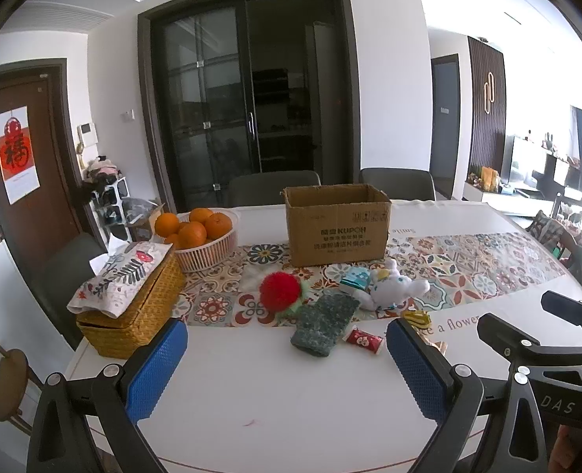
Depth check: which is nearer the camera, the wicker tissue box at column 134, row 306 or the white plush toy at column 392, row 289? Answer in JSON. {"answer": "wicker tissue box"}
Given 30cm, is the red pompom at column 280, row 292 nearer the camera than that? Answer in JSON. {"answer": false}
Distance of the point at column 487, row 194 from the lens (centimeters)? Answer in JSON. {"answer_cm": 209.1}
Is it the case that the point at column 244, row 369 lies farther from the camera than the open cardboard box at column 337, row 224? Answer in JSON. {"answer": false}
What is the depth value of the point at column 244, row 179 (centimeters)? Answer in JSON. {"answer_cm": 94.4}
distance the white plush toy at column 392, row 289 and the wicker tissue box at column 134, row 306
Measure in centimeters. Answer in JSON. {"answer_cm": 47.0}
